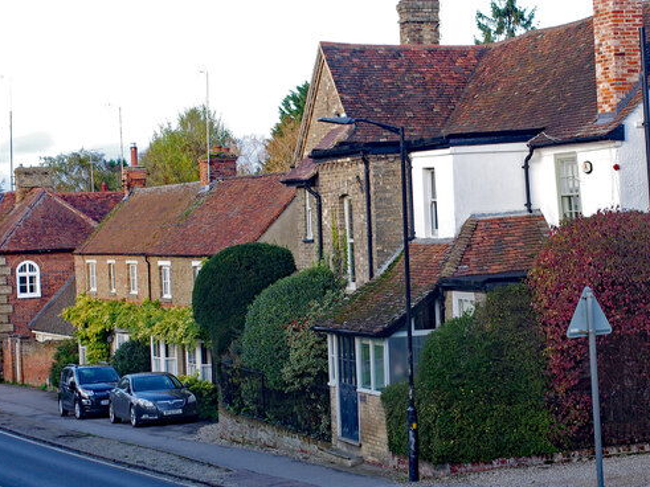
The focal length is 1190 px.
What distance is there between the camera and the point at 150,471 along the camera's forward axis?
29135 millimetres

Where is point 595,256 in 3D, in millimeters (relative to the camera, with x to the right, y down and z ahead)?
(5382, 248, 23490)

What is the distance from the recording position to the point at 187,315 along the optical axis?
4249 centimetres

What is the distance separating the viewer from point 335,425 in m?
29.2

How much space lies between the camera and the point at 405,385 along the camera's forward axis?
25020 mm

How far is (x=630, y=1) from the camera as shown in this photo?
2757cm

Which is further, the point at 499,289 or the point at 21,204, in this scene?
the point at 21,204

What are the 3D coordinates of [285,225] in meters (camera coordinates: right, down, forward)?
(-1.31, -0.59, 39.68)

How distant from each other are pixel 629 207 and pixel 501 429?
6537mm

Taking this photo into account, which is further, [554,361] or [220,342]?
[220,342]

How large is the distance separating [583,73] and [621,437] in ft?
32.5

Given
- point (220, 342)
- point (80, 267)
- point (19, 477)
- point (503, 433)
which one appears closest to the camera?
point (503, 433)

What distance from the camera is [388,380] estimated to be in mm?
26461

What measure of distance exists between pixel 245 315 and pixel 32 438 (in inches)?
329

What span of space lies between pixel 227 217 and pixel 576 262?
2194cm

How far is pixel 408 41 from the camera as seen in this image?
37492 millimetres

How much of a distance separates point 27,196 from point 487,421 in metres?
46.7

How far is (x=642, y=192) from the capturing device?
27113mm

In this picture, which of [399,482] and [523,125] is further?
[523,125]

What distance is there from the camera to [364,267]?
102ft

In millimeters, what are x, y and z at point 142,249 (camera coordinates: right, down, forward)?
(-7270, 248, 48095)

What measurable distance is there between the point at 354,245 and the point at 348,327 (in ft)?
15.2

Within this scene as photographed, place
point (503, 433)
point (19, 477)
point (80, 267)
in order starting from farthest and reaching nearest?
1. point (80, 267)
2. point (19, 477)
3. point (503, 433)
